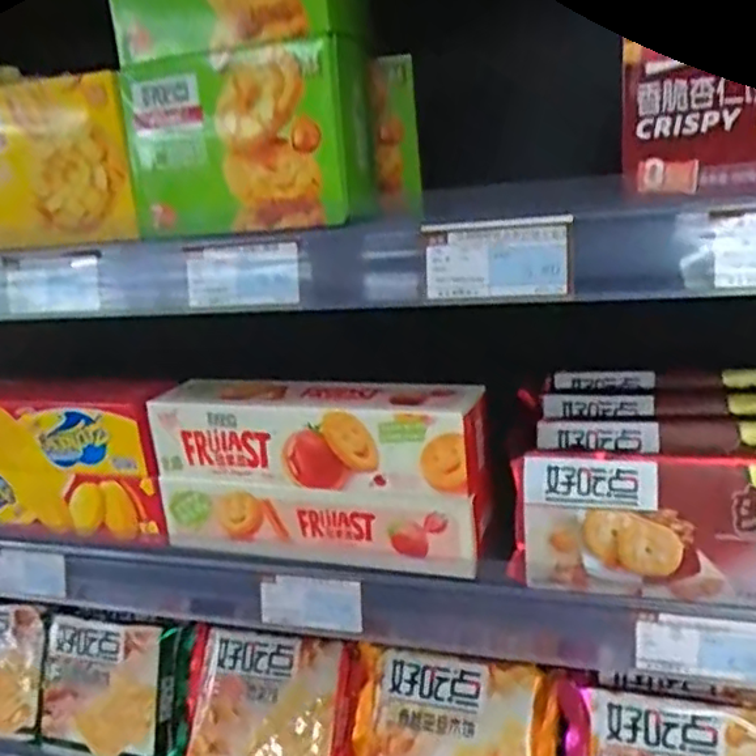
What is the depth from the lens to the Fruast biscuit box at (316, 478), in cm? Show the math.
Opposite edges: (158, 474), (490, 480)
Actual size across the line of sight ≈ 22.5 cm
Apparent size = √((490 - 158)² + (480 - 474)²) = 332 px
Focal length ≈ 750 px
Distance from the camera = focal length · actual size / apparent size = 750 · 22.5 / 332 = 50.8 cm
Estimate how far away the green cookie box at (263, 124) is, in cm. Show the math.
Opposite edges: (128, 156), (369, 124)
Actual size across the line of sight ≈ 14.8 cm
Apparent size = √((369 - 128)² + (156 - 124)²) = 243 px
Distance from the camera = focal length · actual size / apparent size = 750 · 14.8 / 243 = 45.7 cm
